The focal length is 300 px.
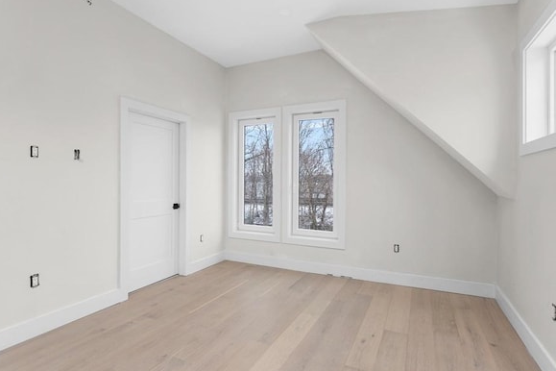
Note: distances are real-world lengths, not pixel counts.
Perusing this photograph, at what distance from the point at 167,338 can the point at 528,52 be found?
3.74 meters

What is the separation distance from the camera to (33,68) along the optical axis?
2.37 m

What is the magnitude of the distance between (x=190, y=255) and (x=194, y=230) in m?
0.33

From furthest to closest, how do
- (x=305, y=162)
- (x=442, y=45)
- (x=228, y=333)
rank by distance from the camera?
(x=305, y=162) → (x=442, y=45) → (x=228, y=333)

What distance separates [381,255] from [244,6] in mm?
3188

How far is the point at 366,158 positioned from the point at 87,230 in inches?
123

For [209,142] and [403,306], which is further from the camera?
[209,142]

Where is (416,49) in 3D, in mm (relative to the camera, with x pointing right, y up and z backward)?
(1379, 1355, -2969)

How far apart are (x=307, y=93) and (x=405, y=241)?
2.29 meters

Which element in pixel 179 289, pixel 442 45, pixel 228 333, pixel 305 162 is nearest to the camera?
pixel 228 333

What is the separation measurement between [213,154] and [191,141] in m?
0.51

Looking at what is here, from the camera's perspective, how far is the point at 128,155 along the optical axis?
3161 millimetres

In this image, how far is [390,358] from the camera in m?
2.10

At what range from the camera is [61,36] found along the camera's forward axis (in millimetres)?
2556

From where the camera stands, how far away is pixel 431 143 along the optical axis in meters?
3.45

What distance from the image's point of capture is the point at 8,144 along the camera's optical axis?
7.29 feet

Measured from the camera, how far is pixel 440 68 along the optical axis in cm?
289

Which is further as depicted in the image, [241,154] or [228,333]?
[241,154]

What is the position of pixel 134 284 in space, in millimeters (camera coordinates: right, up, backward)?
(-1598, -1110, -3357)

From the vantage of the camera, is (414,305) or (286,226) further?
(286,226)

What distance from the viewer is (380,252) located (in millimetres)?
3695

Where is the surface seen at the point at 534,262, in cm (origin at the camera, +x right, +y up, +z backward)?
(191, -58, -223)

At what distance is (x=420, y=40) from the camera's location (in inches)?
117
